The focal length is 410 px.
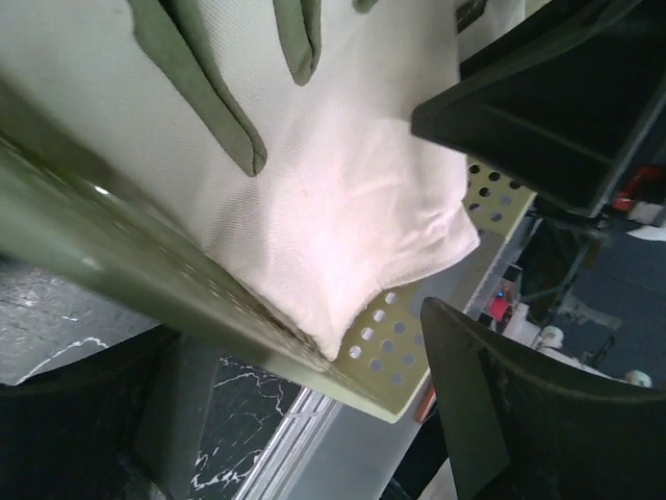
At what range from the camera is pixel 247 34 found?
10.2 cm

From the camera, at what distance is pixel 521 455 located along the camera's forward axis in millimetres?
74

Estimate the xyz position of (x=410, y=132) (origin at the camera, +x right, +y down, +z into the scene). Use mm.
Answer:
(38, -54, 180)

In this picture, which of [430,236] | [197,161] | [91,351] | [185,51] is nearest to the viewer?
[185,51]

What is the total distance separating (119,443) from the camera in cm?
7.5

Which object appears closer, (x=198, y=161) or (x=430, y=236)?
(x=198, y=161)

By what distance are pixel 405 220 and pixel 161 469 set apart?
16.9 centimetres

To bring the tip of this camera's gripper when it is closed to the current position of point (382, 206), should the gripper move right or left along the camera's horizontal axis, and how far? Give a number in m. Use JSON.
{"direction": "right", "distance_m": 0.030}

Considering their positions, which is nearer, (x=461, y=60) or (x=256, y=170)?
(x=256, y=170)

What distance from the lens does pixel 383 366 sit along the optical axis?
0.858ft

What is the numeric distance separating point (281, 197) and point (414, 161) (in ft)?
0.27

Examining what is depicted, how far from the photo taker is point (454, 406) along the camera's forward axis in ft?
0.37

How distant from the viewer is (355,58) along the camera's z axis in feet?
0.46

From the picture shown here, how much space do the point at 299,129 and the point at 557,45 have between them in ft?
0.28

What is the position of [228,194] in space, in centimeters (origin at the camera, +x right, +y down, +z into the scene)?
(-3.0, -1.9, 12.8)

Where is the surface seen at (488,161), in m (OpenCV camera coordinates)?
(0.067, -0.038, 0.167)

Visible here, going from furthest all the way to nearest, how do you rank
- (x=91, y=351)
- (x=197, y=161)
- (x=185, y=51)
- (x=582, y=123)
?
1. (x=91, y=351)
2. (x=582, y=123)
3. (x=197, y=161)
4. (x=185, y=51)

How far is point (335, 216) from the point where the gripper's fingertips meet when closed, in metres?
0.06

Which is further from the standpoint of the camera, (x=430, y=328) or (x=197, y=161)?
(x=430, y=328)

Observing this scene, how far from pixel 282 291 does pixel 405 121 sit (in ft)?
0.30

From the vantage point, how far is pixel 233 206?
132 mm

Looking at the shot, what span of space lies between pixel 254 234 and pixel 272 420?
21.3cm

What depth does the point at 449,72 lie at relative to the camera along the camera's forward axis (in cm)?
16.9

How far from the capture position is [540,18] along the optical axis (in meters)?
0.14

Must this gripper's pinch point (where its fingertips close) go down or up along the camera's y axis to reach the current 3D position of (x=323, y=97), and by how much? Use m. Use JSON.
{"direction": "up", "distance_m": 0.073}

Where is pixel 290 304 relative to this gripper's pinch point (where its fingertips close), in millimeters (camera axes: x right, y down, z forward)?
(-14, 4, 29)

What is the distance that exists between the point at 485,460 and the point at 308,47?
0.12m
